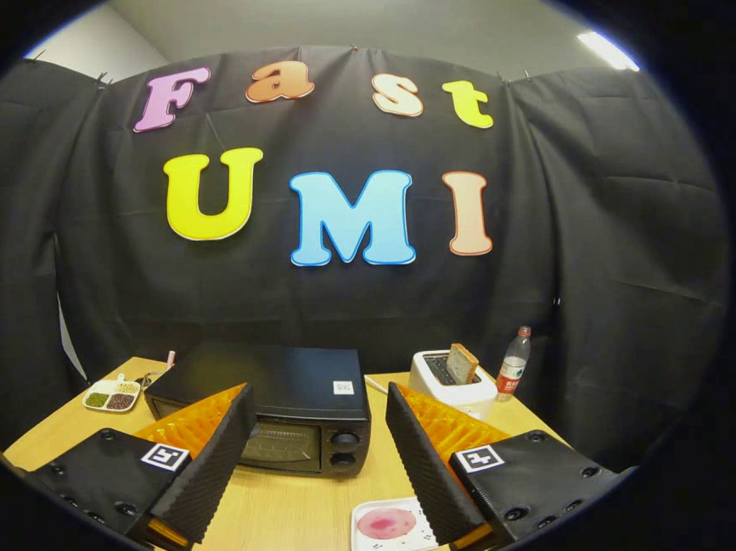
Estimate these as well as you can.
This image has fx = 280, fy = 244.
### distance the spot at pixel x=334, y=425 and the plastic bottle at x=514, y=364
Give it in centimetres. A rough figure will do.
47 cm

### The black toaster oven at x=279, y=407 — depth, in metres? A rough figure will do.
0.32 m

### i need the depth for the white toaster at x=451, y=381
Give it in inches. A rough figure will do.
18 in

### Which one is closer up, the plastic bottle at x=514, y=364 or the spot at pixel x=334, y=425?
the spot at pixel x=334, y=425

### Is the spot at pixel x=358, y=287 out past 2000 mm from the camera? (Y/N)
N

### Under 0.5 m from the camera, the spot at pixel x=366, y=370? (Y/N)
N

